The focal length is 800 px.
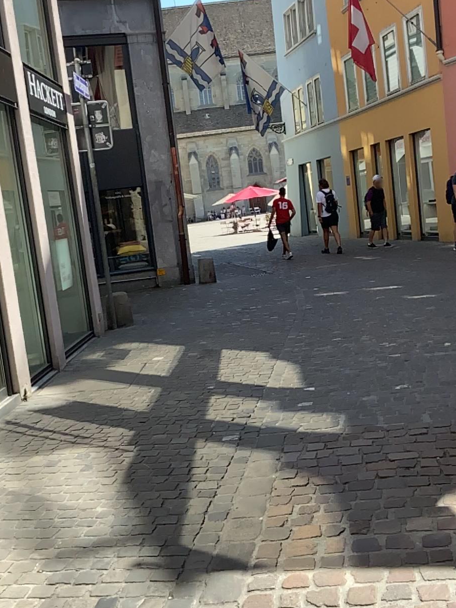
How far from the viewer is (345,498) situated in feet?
11.2

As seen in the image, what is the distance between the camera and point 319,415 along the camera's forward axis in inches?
186

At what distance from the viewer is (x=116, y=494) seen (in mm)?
3826

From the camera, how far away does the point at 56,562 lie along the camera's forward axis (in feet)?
10.3

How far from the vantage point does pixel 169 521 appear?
3444 mm

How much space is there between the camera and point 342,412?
4.72 m

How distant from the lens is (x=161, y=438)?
4653 mm

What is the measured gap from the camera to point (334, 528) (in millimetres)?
3120
